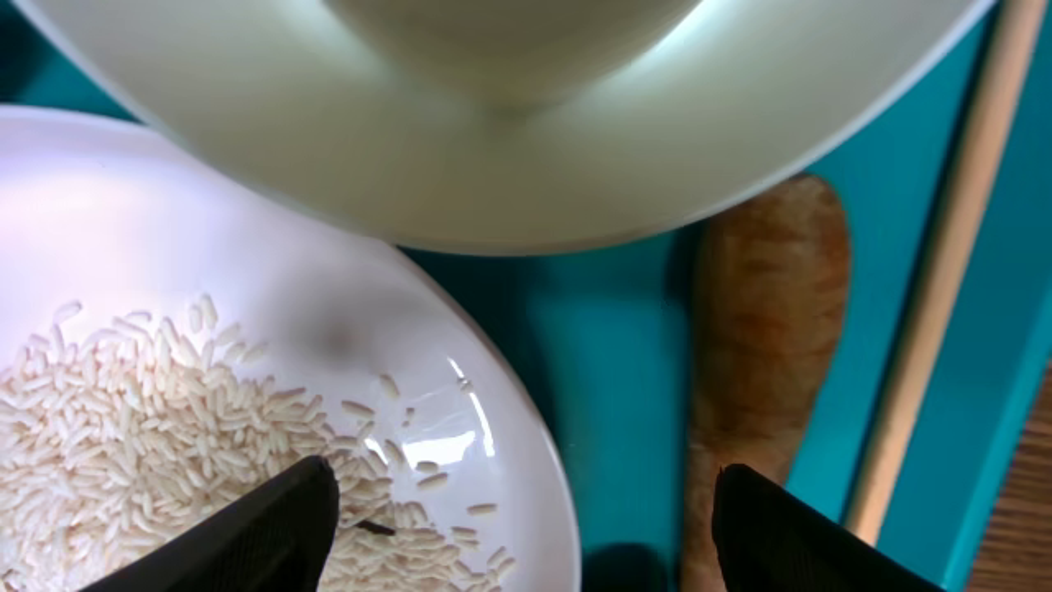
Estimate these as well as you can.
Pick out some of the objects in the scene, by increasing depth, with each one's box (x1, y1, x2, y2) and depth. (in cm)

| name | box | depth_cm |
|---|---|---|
| white bowl | [15, 0, 993, 253] | 7.7 |
| brown sweet potato | [681, 176, 850, 592] | 8.9 |
| wooden stick | [847, 0, 1047, 544] | 10.1 |
| white bowl | [0, 107, 580, 592] | 10.3 |
| white rice | [0, 294, 514, 592] | 11.6 |

